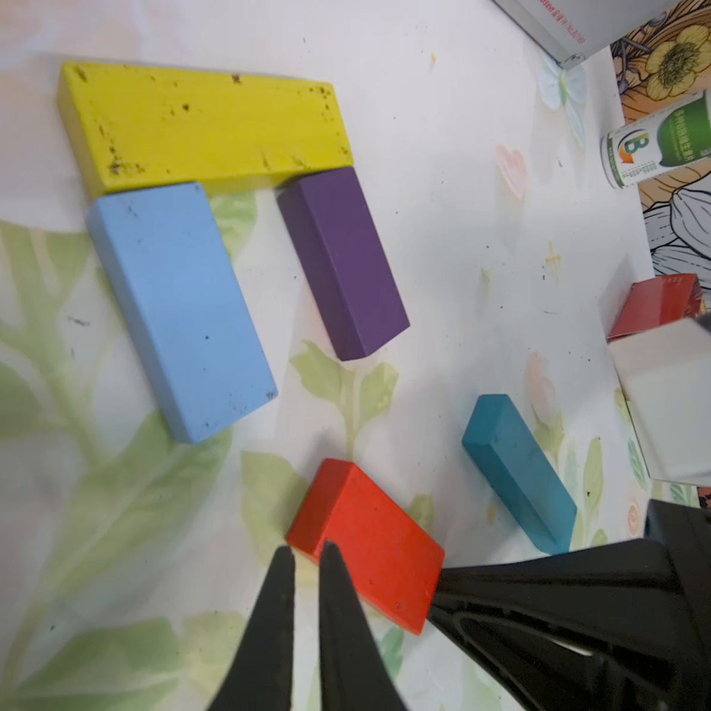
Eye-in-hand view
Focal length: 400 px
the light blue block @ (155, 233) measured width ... 1.2 inches.
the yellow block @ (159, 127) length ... 3.5 inches.
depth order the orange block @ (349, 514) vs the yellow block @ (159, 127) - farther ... The orange block.
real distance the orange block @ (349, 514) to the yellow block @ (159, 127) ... 4.8 inches.
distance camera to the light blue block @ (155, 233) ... 4.0 inches.
